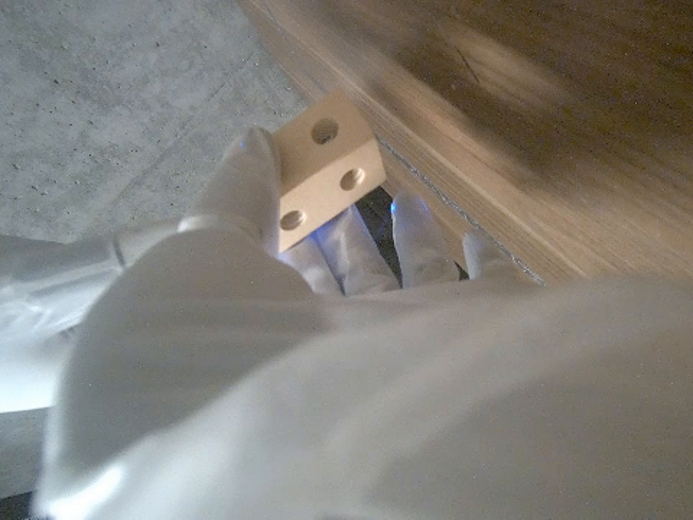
- How far away from the viewer does the spot at pixel (306,81) sit?
(A) 91.2 cm
(B) 53.2 cm
- (B)
- Of the spot at pixel (586,127) and the spot at pixel (501,124), which one is farther from the camera?
(A) the spot at pixel (586,127)
(B) the spot at pixel (501,124)
- (B)
- the depth at the spot at pixel (172,59)?
(A) 61.5 cm
(B) 34.0 cm
- (A)
- Tell me how far into the scene the spot at pixel (569,74) sits, measured from the camera.
(A) 16.5 cm
(B) 7.5 cm
(C) 11.1 cm
(D) 5.1 cm
- (C)
- I wonder if the spot at pixel (471,104) is further away from the camera than the spot at pixel (510,36).
(A) Yes
(B) No
- (A)
